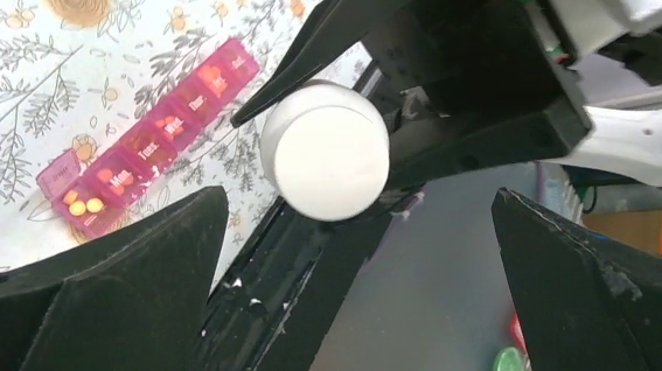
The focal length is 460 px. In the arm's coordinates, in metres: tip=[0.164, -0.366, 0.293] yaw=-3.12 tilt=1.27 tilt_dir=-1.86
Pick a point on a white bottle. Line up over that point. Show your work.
White bottle: pixel (325, 139)
Going straight down, the gripper lands at: (344, 201)
Gap right in the picture ≈ -0.011 m
Gap up in the picture ≈ 0.019 m
Picture right, in the arm's axes = (cos(yaw), sin(yaw)) = (cos(-3.12), sin(-3.12)) = (-1.000, -0.022)
Picture up, in the arm's axes = (-sin(yaw), cos(yaw)) = (0.022, -1.000)
Move = gap right × picture right + gap up × picture up = -0.011 × (-1.000, -0.022) + 0.019 × (0.022, -1.000) = (0.011, -0.019) m
Target = tip + move = (0.164, -0.366) + (0.011, -0.019) = (0.175, -0.385) m
Distance to move = √(0.011² + (-0.019)²) = 0.022 m
Lined up already (within 0.02 m)? 0.022 ≥ 0.02, so no
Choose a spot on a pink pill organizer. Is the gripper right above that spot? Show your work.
Pink pill organizer: pixel (91, 197)
Going straight down, the gripper lands at: (344, 201)
Gap right in the picture ≈ -0.014 m
Gap up in the picture ≈ 0.025 m
Picture right, in the arm's axes = (cos(yaw), sin(yaw)) = (cos(-3.12), sin(-3.12)) = (-1.000, -0.022)
Picture up, in the arm's axes = (-sin(yaw), cos(yaw)) = (0.022, -1.000)
Move = gap right × picture right + gap up × picture up = -0.014 × (-1.000, -0.022) + 0.025 × (0.022, -1.000) = (0.015, -0.025) m
Target = tip + move = (0.164, -0.366) + (0.015, -0.025) = (0.179, -0.391) m
Distance to move = √(0.015² + (-0.025)²) = 0.029 m
Lined up (within 0.02 m)? 0.029 ≥ 0.02, so no
